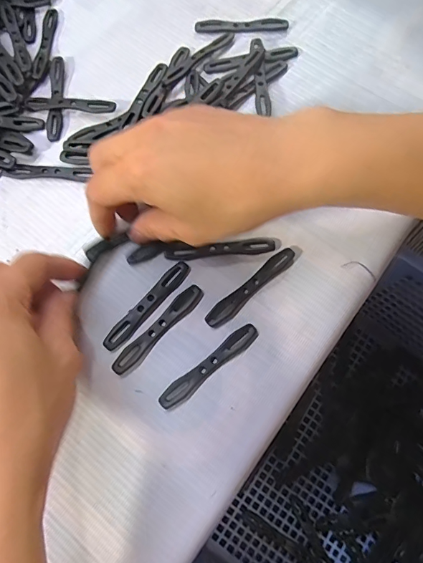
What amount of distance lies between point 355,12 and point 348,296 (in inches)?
8.79

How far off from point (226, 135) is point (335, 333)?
13.3cm

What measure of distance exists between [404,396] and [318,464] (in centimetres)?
10.7

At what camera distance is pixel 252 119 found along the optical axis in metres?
0.205

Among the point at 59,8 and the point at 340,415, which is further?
the point at 340,415

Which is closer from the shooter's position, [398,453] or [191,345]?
[191,345]

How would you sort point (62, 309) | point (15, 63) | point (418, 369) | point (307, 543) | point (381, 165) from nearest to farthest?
point (381, 165)
point (62, 309)
point (15, 63)
point (307, 543)
point (418, 369)

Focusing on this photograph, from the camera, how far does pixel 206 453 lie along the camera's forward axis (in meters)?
0.233

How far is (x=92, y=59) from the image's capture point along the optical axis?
0.312m

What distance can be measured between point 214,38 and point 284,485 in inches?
14.47

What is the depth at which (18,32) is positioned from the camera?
31.2 cm

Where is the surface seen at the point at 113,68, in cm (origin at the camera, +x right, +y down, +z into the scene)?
(-7.2, -15.7, 31.0)

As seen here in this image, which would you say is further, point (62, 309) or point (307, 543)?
point (307, 543)

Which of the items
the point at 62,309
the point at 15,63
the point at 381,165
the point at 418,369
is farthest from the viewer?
the point at 418,369

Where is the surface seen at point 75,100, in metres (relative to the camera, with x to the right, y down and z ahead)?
(-0.095, -0.126, 0.294)

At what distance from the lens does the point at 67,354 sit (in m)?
0.199

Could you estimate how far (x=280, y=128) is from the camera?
19.5 cm

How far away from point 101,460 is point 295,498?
0.670ft

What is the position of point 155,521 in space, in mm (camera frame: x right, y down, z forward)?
(-30, 129, 225)

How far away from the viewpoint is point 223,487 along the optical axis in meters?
0.227

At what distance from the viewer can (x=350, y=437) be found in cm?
38.1

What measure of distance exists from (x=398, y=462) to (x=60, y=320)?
327 mm

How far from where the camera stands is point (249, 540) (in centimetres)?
34.9
